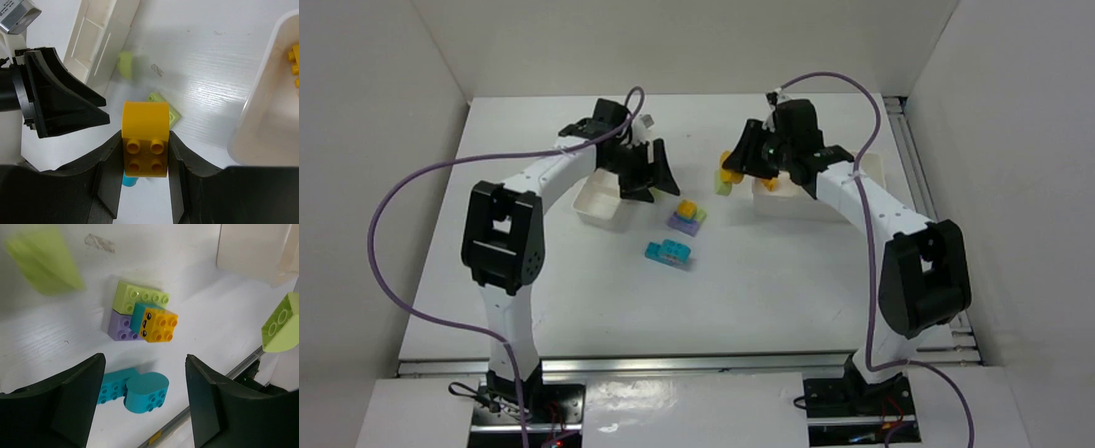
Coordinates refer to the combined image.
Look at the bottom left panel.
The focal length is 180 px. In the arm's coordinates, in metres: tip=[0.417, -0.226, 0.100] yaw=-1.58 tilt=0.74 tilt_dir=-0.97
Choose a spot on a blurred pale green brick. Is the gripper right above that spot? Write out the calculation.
Blurred pale green brick: at (44, 261)
Spot straight below the gripper: (100, 324)
Error right in the image ≈ -0.042 m
Error up in the image ≈ 0.070 m
Image right, in the arm's axes = (cos(yaw), sin(yaw)) = (cos(-1.58), sin(-1.58)) = (-0.009, -1.000)
Image up, in the arm's axes = (-sin(yaw), cos(yaw)) = (1.000, -0.009)
Move = error right × image right + error up × image up = -0.042 × (-0.009, -1.000) + 0.070 × (1.000, -0.009) = (0.070, 0.041) m
Target = tip + move = (0.417, -0.226) + (0.070, 0.041) = (0.487, -0.185) m
Distance to move = √(0.070² + 0.041²) = 0.081 m
Lined up (within 0.02 m)? 0.081 ≥ 0.02, so no
